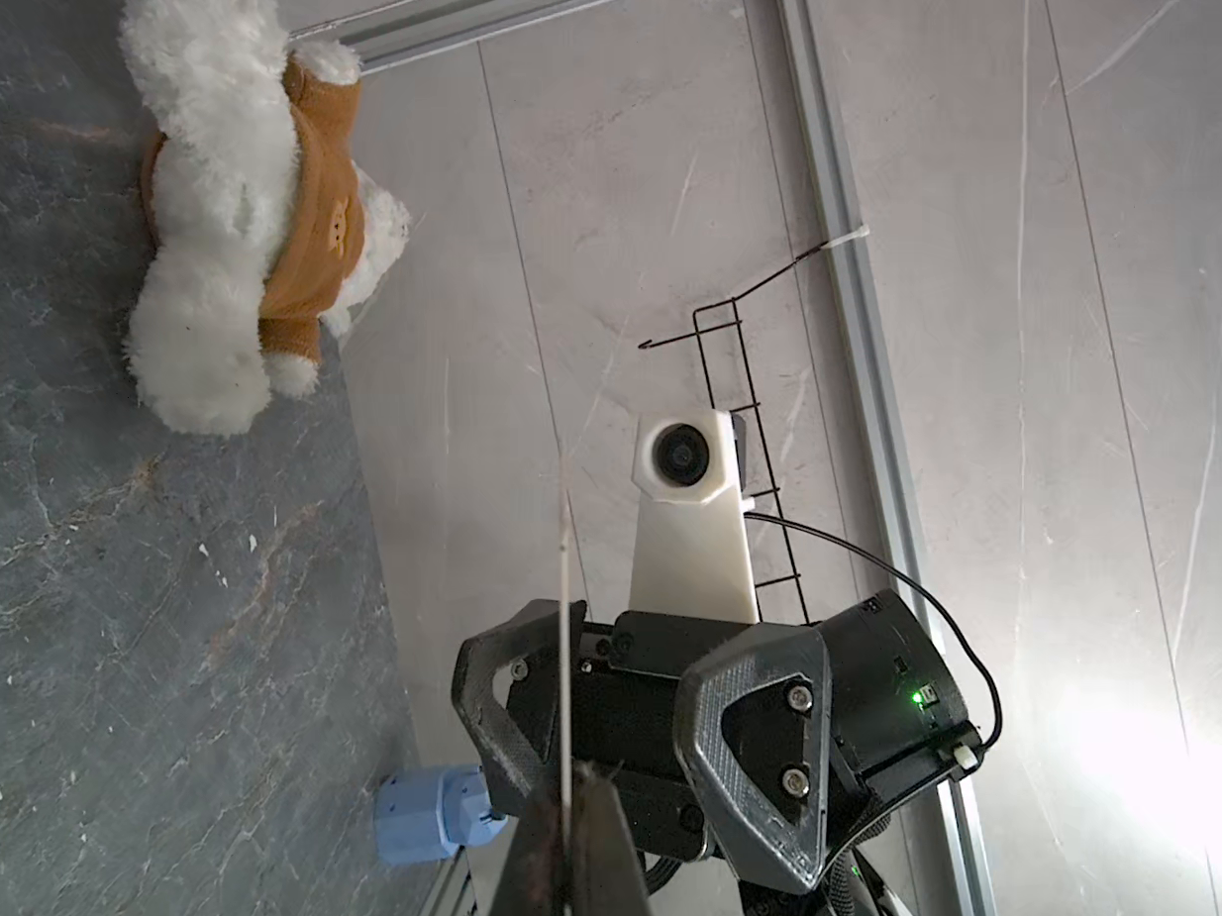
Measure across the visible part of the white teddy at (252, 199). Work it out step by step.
Actual size ≈ 17.4 cm
Edge pixels: (145, 201), (392, 197)
Size in the image = √((392 - 145)² + (201 - 197)²) = 247 px
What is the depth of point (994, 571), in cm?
61.5
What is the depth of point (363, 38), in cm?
62.4
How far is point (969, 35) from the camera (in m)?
0.603
